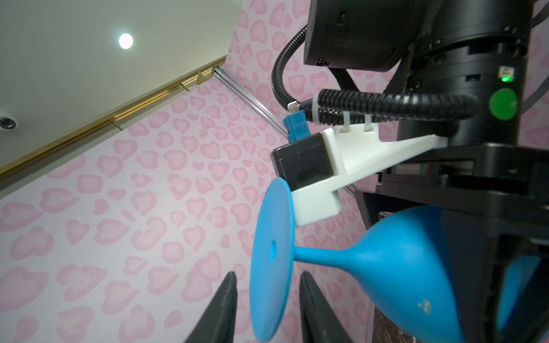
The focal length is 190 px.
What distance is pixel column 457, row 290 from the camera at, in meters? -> roughly 0.098 meters
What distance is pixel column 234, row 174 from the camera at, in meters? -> roughly 0.669 meters
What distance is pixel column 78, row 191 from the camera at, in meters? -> roughly 0.448 meters
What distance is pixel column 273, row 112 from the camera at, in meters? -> roughly 0.850 meters
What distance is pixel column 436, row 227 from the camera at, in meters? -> roughly 0.114 meters
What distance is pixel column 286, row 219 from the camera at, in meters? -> roughly 0.091 meters
